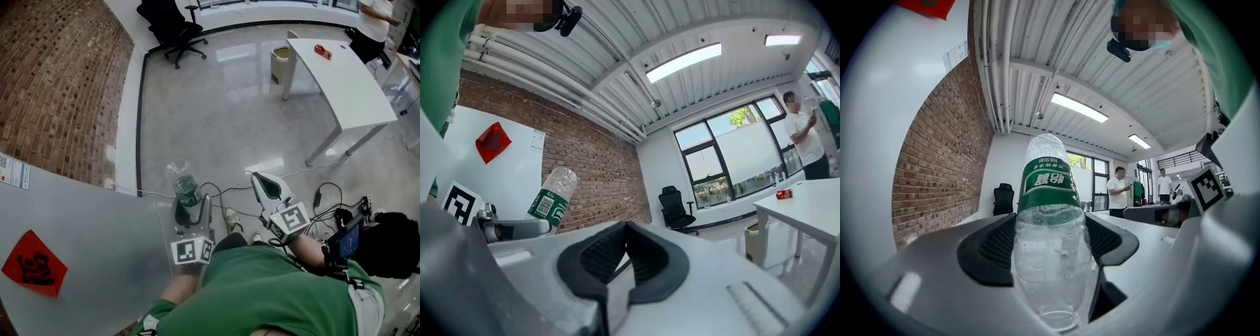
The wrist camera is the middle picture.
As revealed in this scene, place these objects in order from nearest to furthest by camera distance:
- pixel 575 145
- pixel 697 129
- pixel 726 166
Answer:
1. pixel 575 145
2. pixel 726 166
3. pixel 697 129

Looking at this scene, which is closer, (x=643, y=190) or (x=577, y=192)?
(x=577, y=192)

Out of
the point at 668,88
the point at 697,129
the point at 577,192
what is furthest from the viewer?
the point at 697,129

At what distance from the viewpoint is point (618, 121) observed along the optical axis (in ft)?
6.669

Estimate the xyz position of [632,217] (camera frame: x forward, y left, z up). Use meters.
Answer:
(1.946, -0.050, -0.945)

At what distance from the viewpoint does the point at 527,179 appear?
1.230ft

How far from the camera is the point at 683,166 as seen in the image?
2.420m

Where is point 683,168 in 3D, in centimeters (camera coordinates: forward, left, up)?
(241.2, -125.8, -2.5)

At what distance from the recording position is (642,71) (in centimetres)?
138.3

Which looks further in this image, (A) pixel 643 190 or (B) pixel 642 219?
(A) pixel 643 190

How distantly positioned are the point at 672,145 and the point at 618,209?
198.8 centimetres

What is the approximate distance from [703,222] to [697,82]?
3.001 meters

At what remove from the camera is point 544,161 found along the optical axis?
96.0 cm

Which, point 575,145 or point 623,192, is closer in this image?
point 575,145

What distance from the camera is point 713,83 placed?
5.354 feet

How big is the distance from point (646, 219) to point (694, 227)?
3.746 feet

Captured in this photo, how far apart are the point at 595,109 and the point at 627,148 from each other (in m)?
1.300

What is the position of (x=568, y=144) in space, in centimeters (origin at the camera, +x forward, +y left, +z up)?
(127.6, 80.5, 31.4)

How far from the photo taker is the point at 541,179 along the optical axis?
2.920ft

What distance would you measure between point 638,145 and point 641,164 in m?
0.589

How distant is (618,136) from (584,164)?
1.287 m

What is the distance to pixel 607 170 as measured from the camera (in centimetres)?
176.6

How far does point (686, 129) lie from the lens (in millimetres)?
2713
